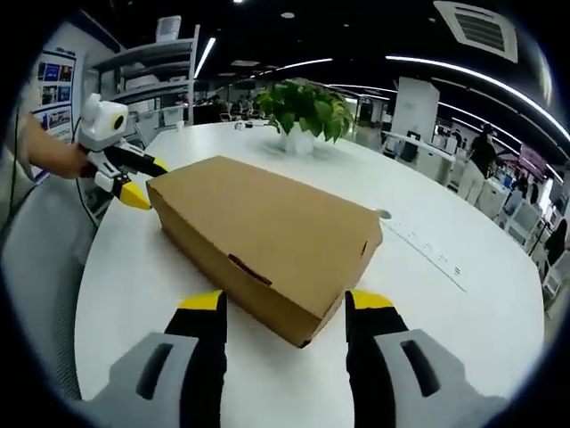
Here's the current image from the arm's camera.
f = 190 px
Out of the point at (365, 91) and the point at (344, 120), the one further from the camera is the point at (365, 91).
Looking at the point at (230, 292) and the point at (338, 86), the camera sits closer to the point at (230, 292).
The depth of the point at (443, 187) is 24.0 inches.
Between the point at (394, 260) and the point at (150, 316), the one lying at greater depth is the point at (394, 260).
